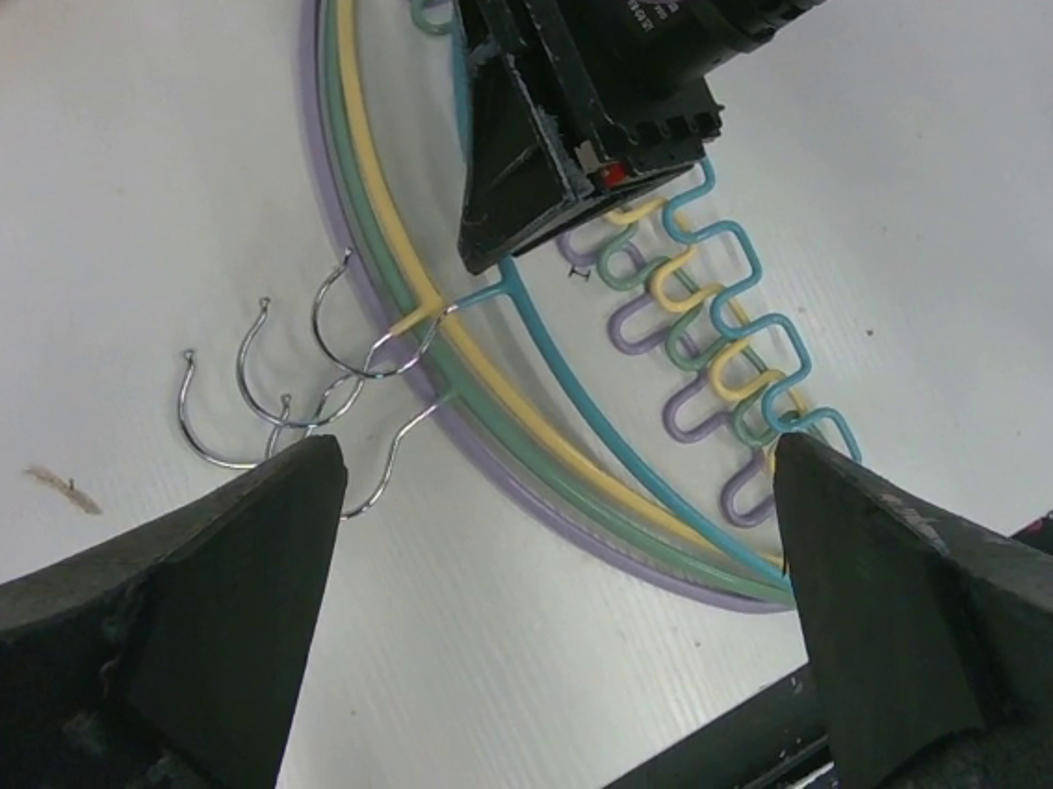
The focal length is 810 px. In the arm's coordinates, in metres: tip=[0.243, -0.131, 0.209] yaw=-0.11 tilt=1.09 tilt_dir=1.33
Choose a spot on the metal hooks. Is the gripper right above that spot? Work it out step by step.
Metal hooks: at (322, 398)
Where the gripper would land: (441, 478)
Offset right in the picture ≈ -0.050 m
Offset up in the picture ≈ 0.032 m
Picture right, in the arm's axes = (cos(yaw), sin(yaw)) = (cos(-0.11), sin(-0.11)) = (0.994, -0.110)
Picture up, in the arm's axes = (-sin(yaw), cos(yaw)) = (0.110, 0.994)
Move = offset right * picture right + offset up * picture up = -0.050 * (0.994, -0.110) + 0.032 * (0.110, 0.994) = (-0.046, 0.037) m
Goal = tip + move = (0.243, -0.131) + (-0.046, 0.037) = (0.197, -0.094) m
Length of the move = sqrt((-0.046)^2 + 0.037^2) = 0.059 m
Lined up (within 0.02 m)? 0.059 >= 0.02, so no
